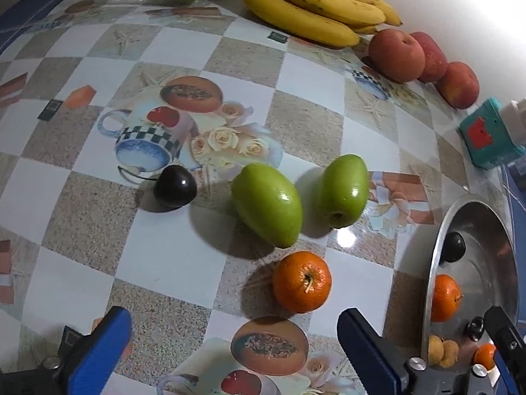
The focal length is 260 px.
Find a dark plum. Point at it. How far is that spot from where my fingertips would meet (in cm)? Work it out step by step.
Where the fingertips would meet: at (231, 300), depth ≈ 13.1 cm
Dark plum: at (175, 192), depth ≈ 15.2 cm
Forward = object depth − fingertip depth = 15.2 − 13.1 = 2.1 cm
Right of the fingertips ≈ -3.4 cm
Down from the fingertips ≈ -6.0 cm
Distance = √(forward² + right² + down²) = √(2.1² + (-3.4)² + (-6.0)²) = 7.2 cm
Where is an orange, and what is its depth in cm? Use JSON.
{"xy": [302, 282], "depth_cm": 13.7}
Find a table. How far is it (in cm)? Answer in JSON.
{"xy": [165, 257], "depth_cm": 15.9}
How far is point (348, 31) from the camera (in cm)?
20.0
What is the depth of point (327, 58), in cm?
21.6
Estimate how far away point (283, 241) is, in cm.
14.7
